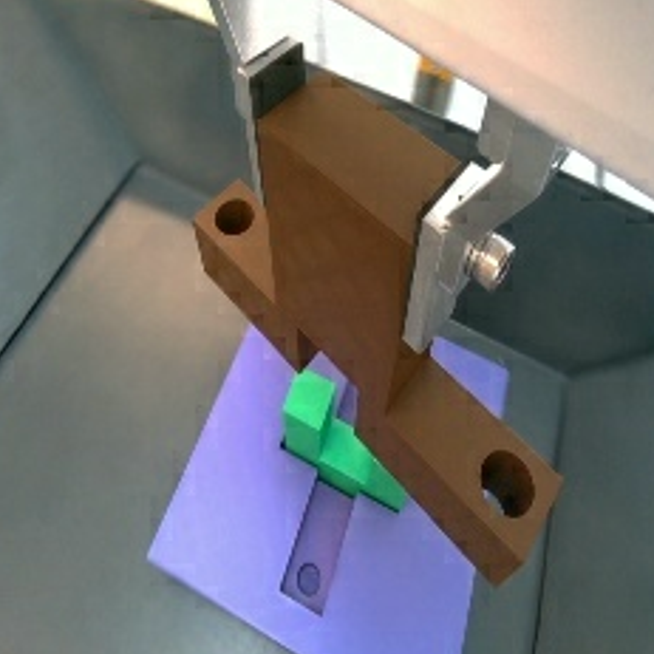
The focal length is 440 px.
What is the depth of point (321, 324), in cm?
17.3
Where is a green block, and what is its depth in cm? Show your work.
Location: (310, 400)
Edge pixels: (285, 409), (329, 422)
Size in the image = √((329 − 285)² + (422 − 409)²) = 46 px
Real size ≈ 3.2 cm
Depth = focal length × real size / size in the image = 440 × 3.2 / 46 = 30.6 cm
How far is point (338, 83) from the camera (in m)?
0.147
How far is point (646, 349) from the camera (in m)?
0.406
